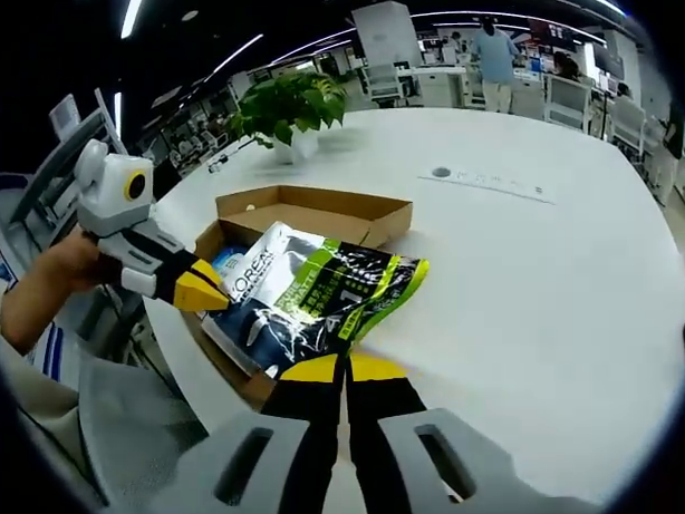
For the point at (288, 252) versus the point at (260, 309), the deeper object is the point at (288, 252).
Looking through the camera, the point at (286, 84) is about 49 cm away.
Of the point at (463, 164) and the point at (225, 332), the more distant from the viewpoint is the point at (463, 164).
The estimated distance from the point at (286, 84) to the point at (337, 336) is 64 cm.
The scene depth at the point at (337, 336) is 15 cm.
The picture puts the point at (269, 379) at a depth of 17 cm.
